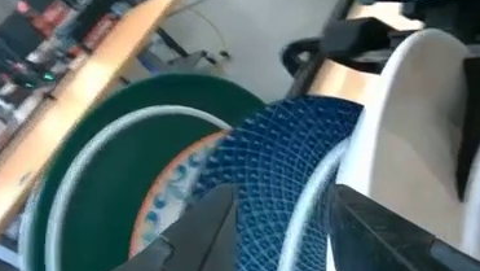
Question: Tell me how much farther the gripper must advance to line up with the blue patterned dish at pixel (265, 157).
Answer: ~0.142m

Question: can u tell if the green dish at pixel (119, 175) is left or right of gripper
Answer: left

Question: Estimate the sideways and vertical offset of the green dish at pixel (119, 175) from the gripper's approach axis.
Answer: 0.097m left / 0.073m down

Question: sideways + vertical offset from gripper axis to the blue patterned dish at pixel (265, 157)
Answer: 0.002m right / 0.050m down

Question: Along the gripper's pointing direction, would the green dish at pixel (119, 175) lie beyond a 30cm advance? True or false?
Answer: false

